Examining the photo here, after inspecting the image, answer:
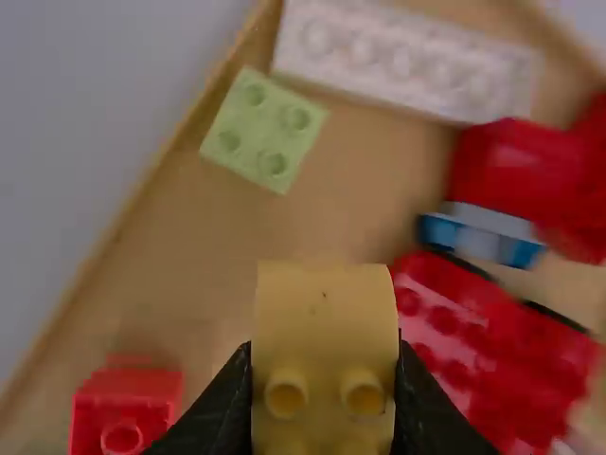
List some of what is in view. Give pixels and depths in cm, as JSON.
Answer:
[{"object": "yellow block", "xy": [324, 318], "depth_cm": 8.2}]

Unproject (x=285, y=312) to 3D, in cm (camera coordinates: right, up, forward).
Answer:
(-0.6, -1.8, 8.3)

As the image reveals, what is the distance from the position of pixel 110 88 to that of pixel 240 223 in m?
0.066

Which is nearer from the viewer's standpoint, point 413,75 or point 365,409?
point 365,409

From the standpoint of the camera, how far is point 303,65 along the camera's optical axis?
0.130 m

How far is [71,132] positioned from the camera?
129mm

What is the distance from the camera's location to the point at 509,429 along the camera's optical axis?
0.448ft

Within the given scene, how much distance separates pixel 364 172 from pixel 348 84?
33 millimetres

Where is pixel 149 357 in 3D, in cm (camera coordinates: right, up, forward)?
(-6.1, -4.8, 13.9)

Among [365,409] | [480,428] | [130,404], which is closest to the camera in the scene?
[365,409]

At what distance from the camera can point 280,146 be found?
0.120 m

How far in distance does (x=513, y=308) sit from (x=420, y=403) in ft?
0.306

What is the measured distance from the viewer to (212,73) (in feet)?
0.431

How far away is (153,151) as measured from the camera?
13.2cm

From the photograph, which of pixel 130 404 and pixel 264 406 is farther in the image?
pixel 130 404

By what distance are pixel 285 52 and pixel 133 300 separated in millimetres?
105

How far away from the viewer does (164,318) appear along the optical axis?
0.457ft

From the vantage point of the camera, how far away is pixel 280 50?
12.8 centimetres
